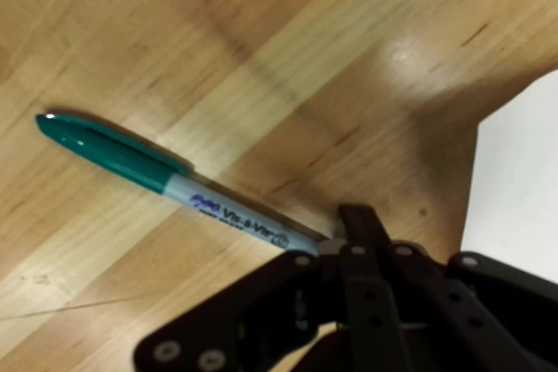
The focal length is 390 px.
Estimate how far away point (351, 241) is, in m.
0.134
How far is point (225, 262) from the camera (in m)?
0.174
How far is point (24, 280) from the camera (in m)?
0.173
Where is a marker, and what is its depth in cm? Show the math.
Position in the image: (114, 152)
Edge pixels: (170, 198), (185, 166)
Apparent size = √((185 − 170)² + (198 − 166)²) = 35 px
Physical size ≈ 1.4 cm
Depth = focal length × physical size / apparent size = 390 × 1.4 / 35 = 15.6 cm
